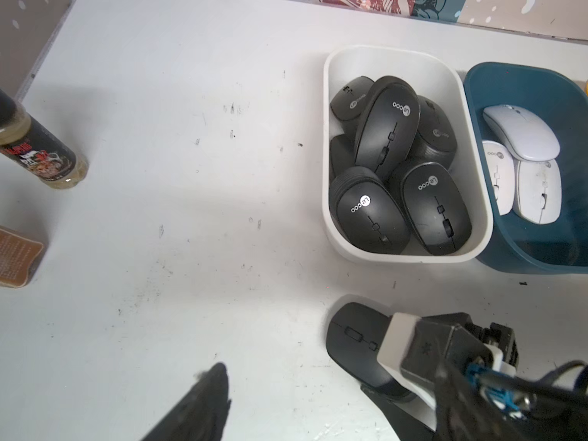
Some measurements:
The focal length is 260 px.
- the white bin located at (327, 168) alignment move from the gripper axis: 0.2 cm to the left, 2.4 cm up
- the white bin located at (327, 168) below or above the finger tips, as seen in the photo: above
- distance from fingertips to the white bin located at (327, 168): 17.8 cm
